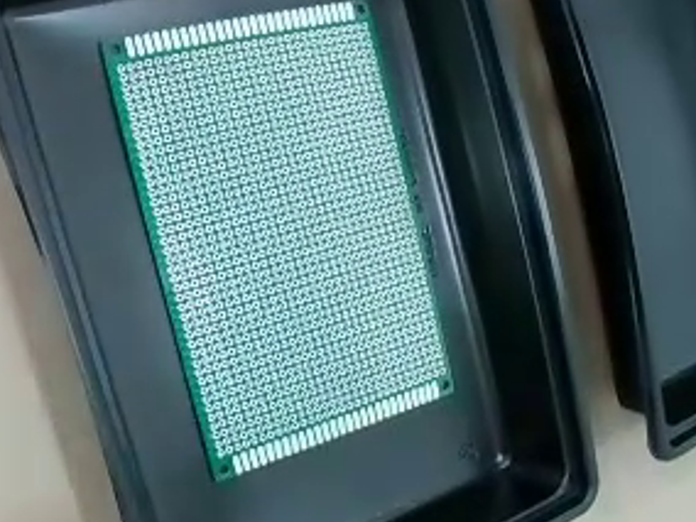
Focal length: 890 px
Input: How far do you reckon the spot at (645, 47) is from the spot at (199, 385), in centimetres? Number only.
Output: 20.0
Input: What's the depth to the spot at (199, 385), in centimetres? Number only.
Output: 22.1
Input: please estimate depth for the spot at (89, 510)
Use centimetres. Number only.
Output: 20.7
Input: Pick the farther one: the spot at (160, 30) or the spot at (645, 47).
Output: spot at (645, 47)
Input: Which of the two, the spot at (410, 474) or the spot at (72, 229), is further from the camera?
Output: spot at (410, 474)
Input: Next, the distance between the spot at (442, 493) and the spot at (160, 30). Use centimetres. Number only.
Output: 15.3
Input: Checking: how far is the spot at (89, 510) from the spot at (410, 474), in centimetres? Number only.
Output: 9.4
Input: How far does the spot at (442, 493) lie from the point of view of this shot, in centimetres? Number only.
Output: 25.6
